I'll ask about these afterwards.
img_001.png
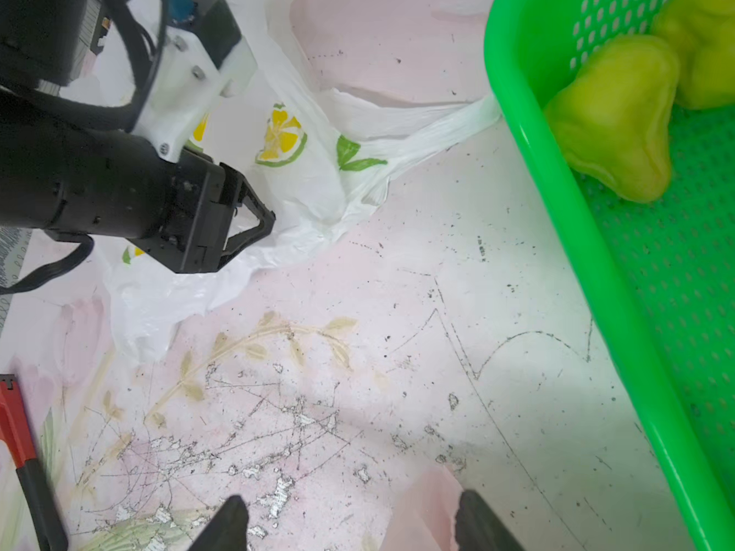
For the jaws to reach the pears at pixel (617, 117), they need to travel 150 mm right, 83 mm up and 168 mm forward.
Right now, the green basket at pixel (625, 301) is 149 mm from the gripper tips.
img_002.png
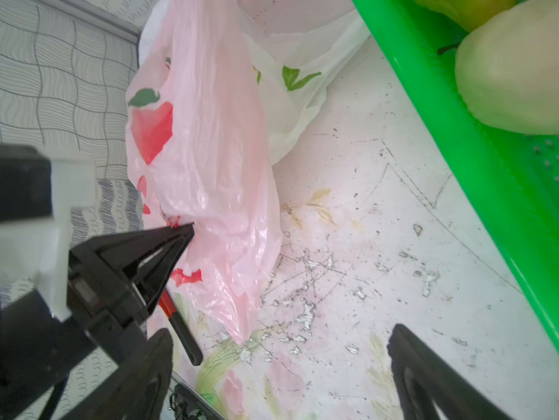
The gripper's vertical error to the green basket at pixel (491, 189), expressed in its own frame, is 42 mm up.
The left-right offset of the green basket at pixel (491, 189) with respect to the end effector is 106 mm right.
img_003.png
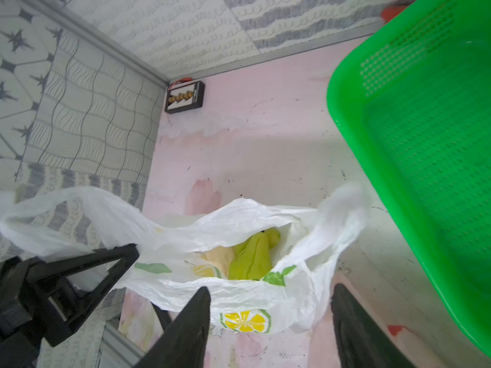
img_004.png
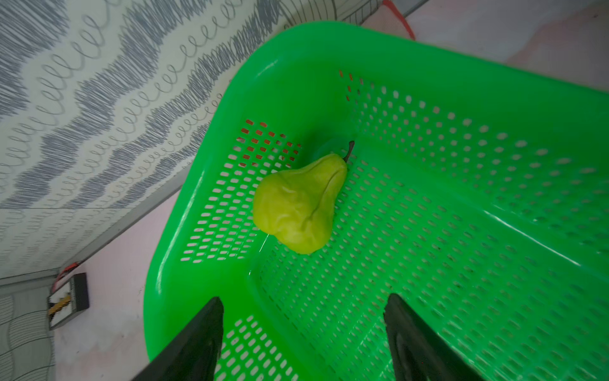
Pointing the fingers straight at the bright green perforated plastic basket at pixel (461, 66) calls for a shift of 67 mm right and 90 mm up.
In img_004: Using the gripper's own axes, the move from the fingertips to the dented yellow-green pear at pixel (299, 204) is 2 mm left, 5 mm up and 75 mm forward.
